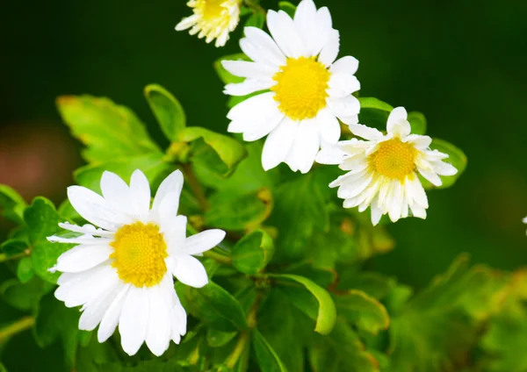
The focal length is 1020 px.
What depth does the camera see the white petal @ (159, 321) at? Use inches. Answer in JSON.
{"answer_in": 8.4}
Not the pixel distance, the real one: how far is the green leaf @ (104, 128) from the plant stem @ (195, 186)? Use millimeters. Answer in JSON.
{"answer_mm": 37}
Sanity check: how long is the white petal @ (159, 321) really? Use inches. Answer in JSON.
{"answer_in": 0.6}
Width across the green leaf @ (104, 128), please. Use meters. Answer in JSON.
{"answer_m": 0.017}
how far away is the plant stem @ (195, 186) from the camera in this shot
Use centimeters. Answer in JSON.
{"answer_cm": 25.7}
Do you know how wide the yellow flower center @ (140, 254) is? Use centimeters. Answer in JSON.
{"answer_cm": 1.4}
